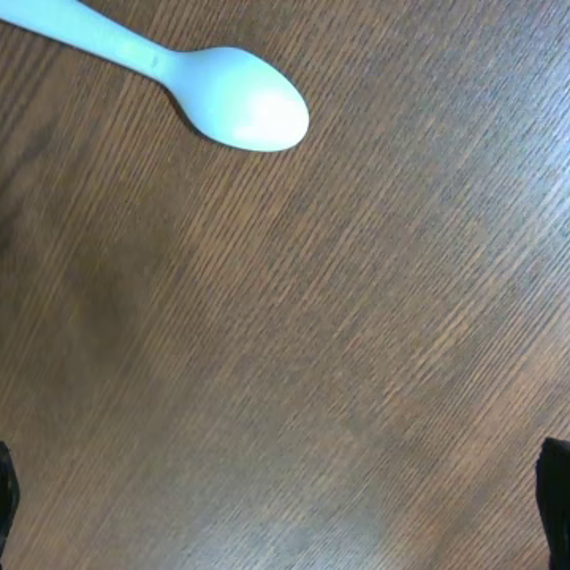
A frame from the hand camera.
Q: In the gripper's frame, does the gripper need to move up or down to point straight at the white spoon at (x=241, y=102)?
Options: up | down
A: up
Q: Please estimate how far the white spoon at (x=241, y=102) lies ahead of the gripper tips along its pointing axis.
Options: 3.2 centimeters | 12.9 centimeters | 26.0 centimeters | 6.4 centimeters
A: 12.9 centimeters
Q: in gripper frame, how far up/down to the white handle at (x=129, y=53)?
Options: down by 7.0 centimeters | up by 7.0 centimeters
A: up by 7.0 centimeters
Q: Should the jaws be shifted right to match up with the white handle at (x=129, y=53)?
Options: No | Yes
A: No
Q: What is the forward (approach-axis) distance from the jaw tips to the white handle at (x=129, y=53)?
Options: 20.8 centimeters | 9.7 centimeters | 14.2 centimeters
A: 14.2 centimeters
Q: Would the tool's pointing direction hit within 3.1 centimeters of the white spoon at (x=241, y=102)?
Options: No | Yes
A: No
